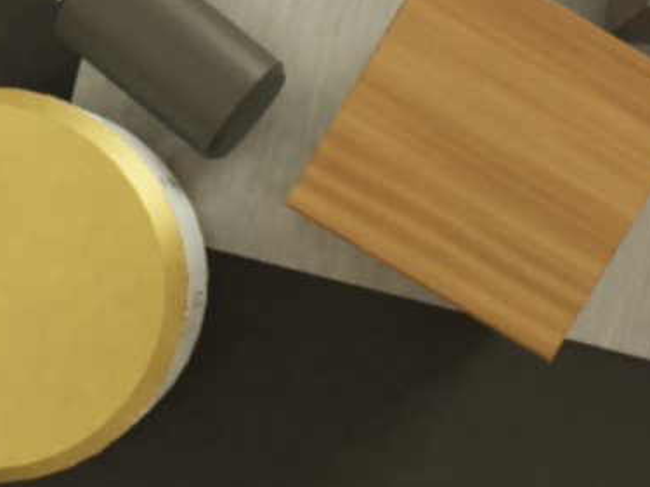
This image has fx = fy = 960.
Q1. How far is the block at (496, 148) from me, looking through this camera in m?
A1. ~0.177 m.

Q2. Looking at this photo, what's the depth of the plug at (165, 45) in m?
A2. ~0.208 m.

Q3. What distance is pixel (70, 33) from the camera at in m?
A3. ~0.213 m.

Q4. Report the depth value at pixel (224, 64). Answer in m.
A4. ~0.208 m.

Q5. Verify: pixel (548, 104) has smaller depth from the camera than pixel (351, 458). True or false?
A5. True.

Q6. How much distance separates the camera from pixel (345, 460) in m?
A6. ~0.238 m.

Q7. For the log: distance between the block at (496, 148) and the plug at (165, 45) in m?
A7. ~0.077 m.

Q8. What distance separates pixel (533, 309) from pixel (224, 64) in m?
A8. ~0.084 m.

